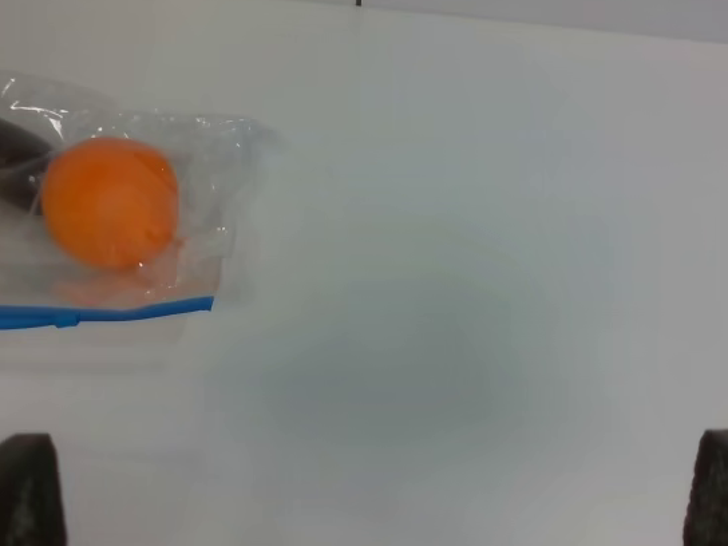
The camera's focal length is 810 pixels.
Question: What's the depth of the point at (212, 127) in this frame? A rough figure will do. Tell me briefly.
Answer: Close to 58 centimeters.

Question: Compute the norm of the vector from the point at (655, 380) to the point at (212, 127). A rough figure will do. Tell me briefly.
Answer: Best guess: 34 centimeters.

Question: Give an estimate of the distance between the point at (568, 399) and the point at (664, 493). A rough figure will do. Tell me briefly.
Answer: approx 7 centimeters

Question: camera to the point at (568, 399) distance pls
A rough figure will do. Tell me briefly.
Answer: 45 centimeters or so.

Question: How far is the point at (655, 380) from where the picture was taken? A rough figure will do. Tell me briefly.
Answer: The point at (655, 380) sits about 46 centimeters away.

